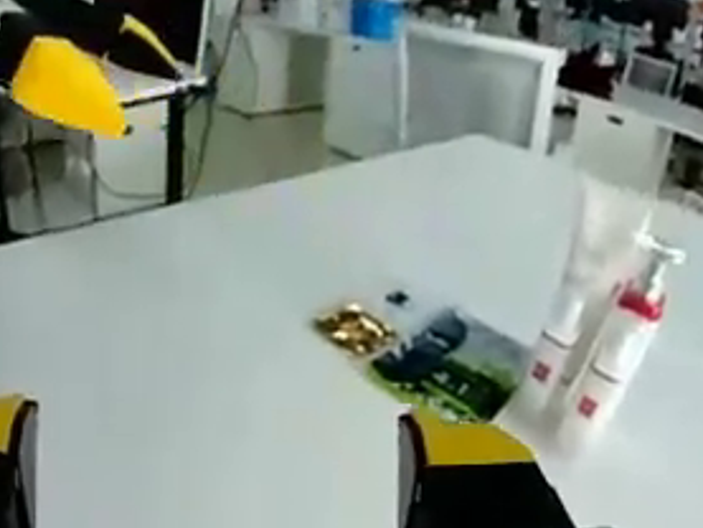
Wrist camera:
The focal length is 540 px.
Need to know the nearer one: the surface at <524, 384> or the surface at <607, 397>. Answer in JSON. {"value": "surface at <607, 397>"}
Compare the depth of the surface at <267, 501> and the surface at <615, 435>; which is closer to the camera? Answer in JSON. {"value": "surface at <267, 501>"}
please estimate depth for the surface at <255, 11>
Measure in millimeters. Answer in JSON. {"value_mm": 3850}
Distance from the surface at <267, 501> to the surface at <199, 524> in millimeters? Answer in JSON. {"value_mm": 46}
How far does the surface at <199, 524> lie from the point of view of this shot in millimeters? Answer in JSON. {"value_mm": 292}
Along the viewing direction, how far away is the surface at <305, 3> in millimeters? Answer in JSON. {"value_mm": 3217}
